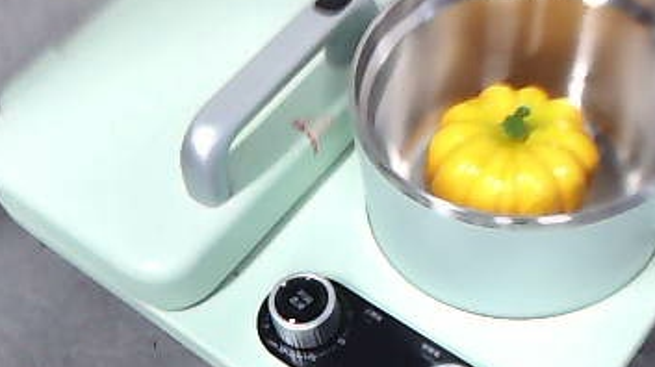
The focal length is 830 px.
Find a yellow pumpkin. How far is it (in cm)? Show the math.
Pixel: (513, 149)
Endpoints: (430, 144), (598, 156)
Apparent span = √((598 - 430)² + (156 - 144)²) = 168 px
Physical span ≈ 7.8 cm
Depth = focal length × physical span / apparent span = 830 × 7.8 / 168 = 38.5 cm
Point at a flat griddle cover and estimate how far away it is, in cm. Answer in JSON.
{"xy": [130, 138], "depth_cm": 44.8}
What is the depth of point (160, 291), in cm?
41.7
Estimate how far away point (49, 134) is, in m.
0.46
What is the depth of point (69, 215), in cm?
43.0
